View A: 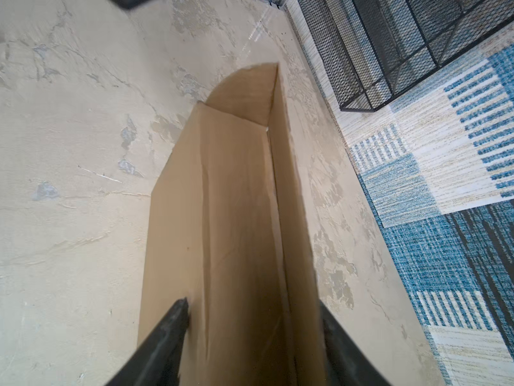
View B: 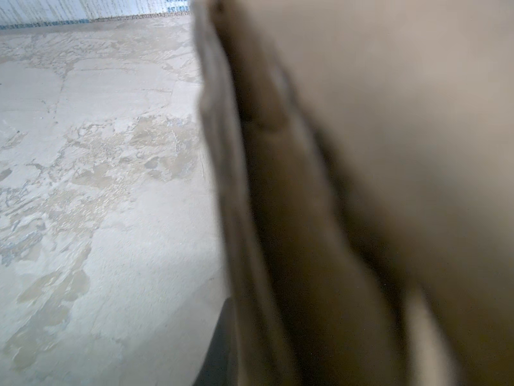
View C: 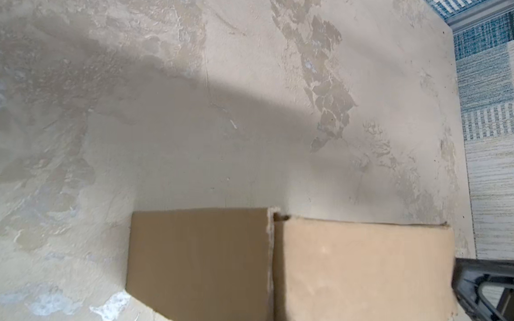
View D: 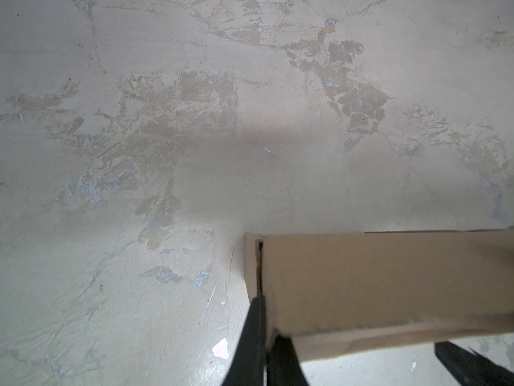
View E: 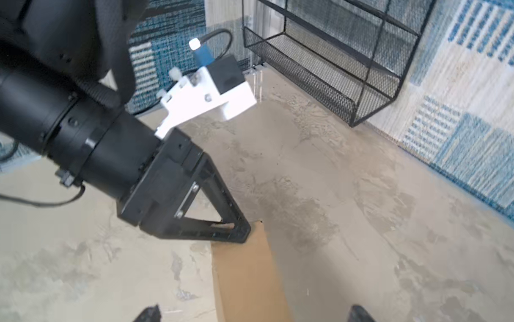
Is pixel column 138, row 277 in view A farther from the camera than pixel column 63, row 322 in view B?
Yep

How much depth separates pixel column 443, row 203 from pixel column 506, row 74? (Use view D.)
Around 0.062 metres

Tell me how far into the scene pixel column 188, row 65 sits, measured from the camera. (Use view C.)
Around 0.262 metres

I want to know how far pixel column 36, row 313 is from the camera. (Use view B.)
Around 0.138 metres

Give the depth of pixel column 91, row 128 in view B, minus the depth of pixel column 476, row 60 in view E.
-0.236 metres

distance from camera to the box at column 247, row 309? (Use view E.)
Around 0.206 metres

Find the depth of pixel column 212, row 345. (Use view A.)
Around 0.085 metres

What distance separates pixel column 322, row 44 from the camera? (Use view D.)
Around 0.318 metres

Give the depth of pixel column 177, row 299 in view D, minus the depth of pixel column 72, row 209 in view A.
0.042 metres

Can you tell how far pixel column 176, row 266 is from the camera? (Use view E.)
Around 0.389 metres

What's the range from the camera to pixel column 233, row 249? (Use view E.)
Around 0.238 metres

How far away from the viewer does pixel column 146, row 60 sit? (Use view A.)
Around 0.286 metres

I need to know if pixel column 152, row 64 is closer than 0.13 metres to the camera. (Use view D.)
Nope

